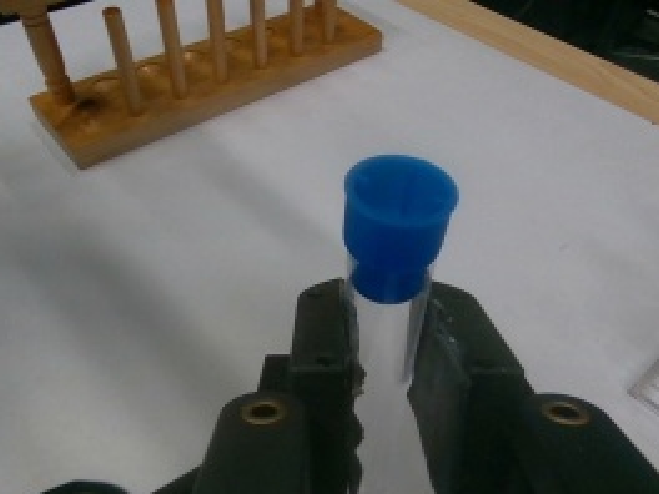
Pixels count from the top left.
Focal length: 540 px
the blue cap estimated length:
2.0 cm
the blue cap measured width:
1.2 cm
